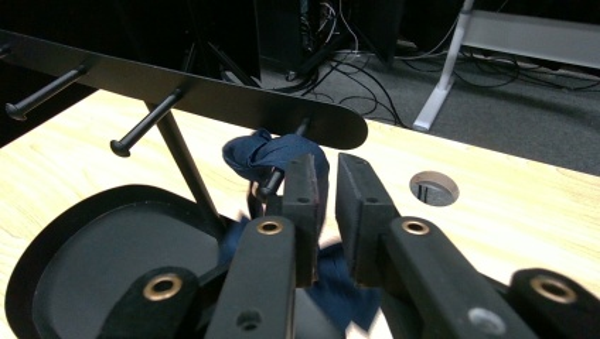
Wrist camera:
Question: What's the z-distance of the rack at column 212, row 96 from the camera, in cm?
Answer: 14.0 cm

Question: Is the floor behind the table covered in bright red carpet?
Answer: No, it's grey.

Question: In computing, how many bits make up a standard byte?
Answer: Eight bits

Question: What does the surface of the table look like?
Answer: It has a pale, light-coloured wood grain look.

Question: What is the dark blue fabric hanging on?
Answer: A peg on the black rack

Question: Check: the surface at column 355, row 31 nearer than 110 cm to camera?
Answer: Nope

